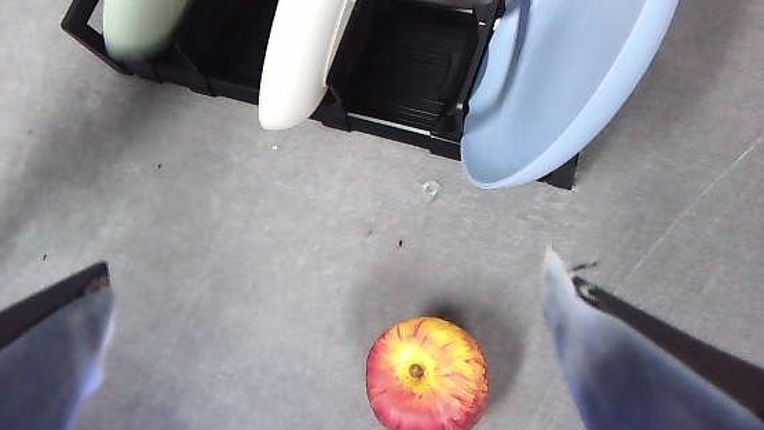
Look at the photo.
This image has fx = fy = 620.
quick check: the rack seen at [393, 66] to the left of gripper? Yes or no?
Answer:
No
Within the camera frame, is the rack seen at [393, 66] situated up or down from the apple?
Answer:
Up
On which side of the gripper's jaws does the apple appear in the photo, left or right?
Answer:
Right
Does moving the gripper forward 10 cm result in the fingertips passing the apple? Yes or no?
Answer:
No
